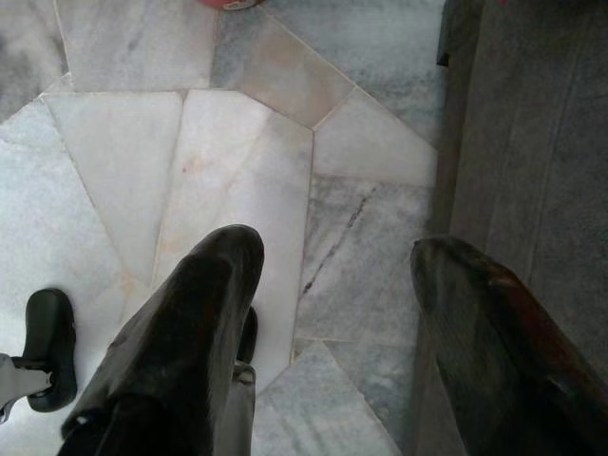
What's the distance to point [102, 213] from the camera position? I need it in centimetres. A rough figure will do.
66 cm
Can you estimate how far point [104, 51] is from point [395, 430]? I need it in centimetres. A rough figure will do.
85 cm
From this vantage point, how far off is point [112, 89]? I need it in centimetres. A rough figure will do.
67 cm
Under 100 cm from the camera, point [104, 51]?
Yes
I'd like the distance from the camera to point [56, 77]. I need it in centimetres. A rough figure will do.
67 cm
